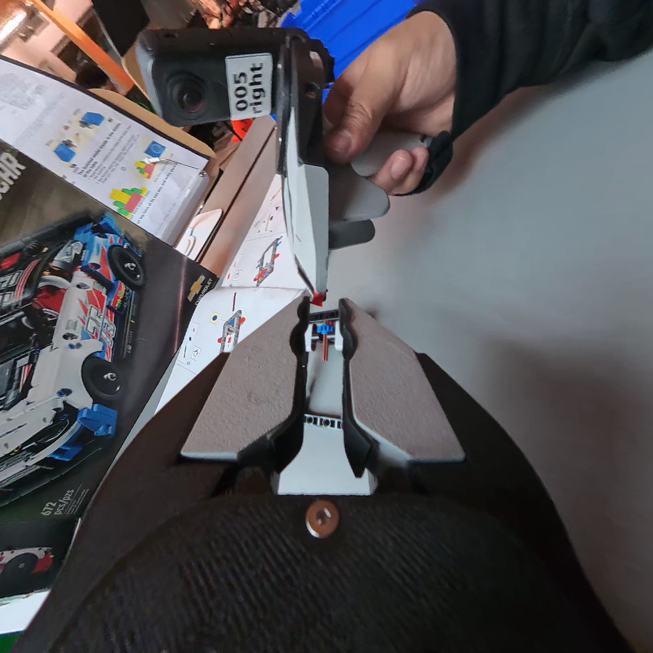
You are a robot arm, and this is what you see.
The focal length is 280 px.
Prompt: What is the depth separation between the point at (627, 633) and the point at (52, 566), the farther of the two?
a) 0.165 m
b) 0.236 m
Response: b

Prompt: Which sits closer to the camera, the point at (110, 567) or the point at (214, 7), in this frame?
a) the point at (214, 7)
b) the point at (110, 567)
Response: b

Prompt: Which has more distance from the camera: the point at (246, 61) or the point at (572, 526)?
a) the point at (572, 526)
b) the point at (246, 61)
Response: b

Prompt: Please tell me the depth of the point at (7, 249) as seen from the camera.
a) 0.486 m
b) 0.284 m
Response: b

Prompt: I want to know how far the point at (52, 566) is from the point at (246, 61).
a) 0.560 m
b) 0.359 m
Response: a

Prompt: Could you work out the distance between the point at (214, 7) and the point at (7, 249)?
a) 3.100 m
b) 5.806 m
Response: b

